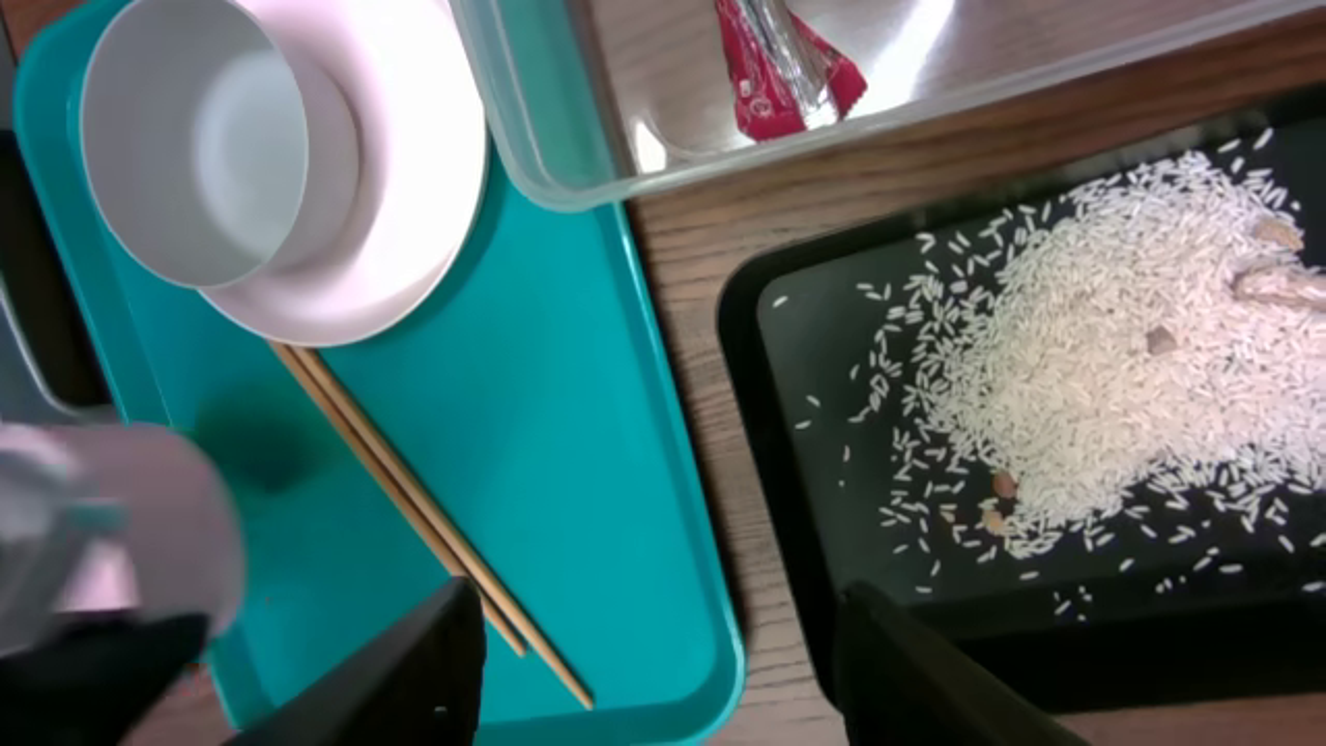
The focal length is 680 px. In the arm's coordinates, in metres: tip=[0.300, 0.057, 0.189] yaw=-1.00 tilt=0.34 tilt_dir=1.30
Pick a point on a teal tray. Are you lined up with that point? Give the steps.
Teal tray: pixel (601, 456)
Going straight down, the gripper lands at: (767, 374)
Gap right in the picture ~ -0.073 m
Gap up in the picture ~ -0.041 m
Picture right, in the arm's axes = (cos(yaw), sin(yaw)) = (cos(-1.00), sin(-1.00)) = (0.540, -0.841)
Picture up, in the arm's axes = (-sin(yaw), cos(yaw)) = (0.841, 0.540)
Move = gap right * picture right + gap up * picture up = -0.073 * (0.540, -0.841) + (-0.041) * (0.841, 0.540) = (-0.074, 0.039) m
Goal = tip + move = (0.300, 0.057) + (-0.074, 0.039) = (0.226, 0.096) m
Length of the move = sqrt((-0.074)**2 + 0.039**2) = 0.084 m
Lined up (within 0.02 m)? 0.084 >= 0.02, so no
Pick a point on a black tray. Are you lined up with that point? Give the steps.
Black tray: pixel (831, 477)
Going straight down, the gripper lands at: (767, 374)
Gap right in the picture ~ 0.029 m
Gap up in the picture ~ -0.042 m
Picture right, in the arm's axes = (cos(yaw), sin(yaw)) = (cos(-1.00), sin(-1.00)) = (0.540, -0.841)
Picture up, in the arm's axes = (-sin(yaw), cos(yaw)) = (0.841, 0.540)
Move = gap right * picture right + gap up * picture up = 0.029 * (0.540, -0.841) + (-0.042) * (0.841, 0.540) = (-0.020, -0.047) m
Goal = tip + move = (0.300, 0.057) + (-0.020, -0.047) = (0.280, 0.010) m
Length of the move = sqrt((-0.020)**2 + (-0.047)**2) = 0.051 m
Lined up (within 0.02 m)? 0.051 >= 0.02, so no
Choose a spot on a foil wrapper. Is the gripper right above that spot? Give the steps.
Foil wrapper: pixel (777, 61)
Going straight down, the gripper lands at: (767, 374)
Gap right in the picture ~ 0.004 m
Gap up in the picture ~ 0.117 m
Picture right, in the arm's axes = (cos(yaw), sin(yaw)) = (cos(-1.00), sin(-1.00)) = (0.540, -0.841)
Picture up, in the arm's axes = (-sin(yaw), cos(yaw)) = (0.841, 0.540)
Move = gap right * picture right + gap up * picture up = 0.004 * (0.540, -0.841) + 0.117 * (0.841, 0.540) = (0.101, 0.060) m
Goal = tip + move = (0.300, 0.057) + (0.101, 0.060) = (0.401, 0.117) m
Length of the move = sqrt(0.101**2 + 0.060**2) = 0.117 m
Lined up (within 0.02 m)? 0.117 >= 0.02, so no
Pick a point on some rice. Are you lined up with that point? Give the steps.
Rice: pixel (1121, 355)
Going straight down, the gripper lands at: (767, 374)
Gap right in the picture ~ 0.129 m
Gap up in the picture ~ 0.014 m
Picture right, in the arm's axes = (cos(yaw), sin(yaw)) = (cos(-1.00), sin(-1.00)) = (0.540, -0.841)
Picture up, in the arm's axes = (-sin(yaw), cos(yaw)) = (0.841, 0.540)
Move = gap right * picture right + gap up * picture up = 0.129 * (0.540, -0.841) + 0.014 * (0.841, 0.540) = (0.081, -0.101) m
Goal = tip + move = (0.300, 0.057) + (0.081, -0.101) = (0.381, -0.044) m
Length of the move = sqrt(0.081**2 + (-0.101)**2) = 0.129 m
Lined up (within 0.02 m)? 0.129 >= 0.02, so no
